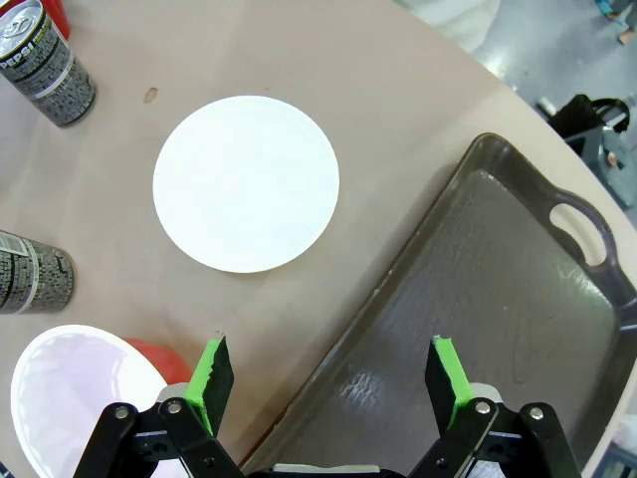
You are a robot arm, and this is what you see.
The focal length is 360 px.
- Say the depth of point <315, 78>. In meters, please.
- 0.284m
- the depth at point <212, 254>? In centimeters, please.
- 20.2cm
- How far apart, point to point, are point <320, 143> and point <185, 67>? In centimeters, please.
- 15.5cm
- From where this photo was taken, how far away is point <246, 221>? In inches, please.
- 8.3in
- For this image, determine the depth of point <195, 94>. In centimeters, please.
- 26.7cm
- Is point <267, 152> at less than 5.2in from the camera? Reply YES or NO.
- NO
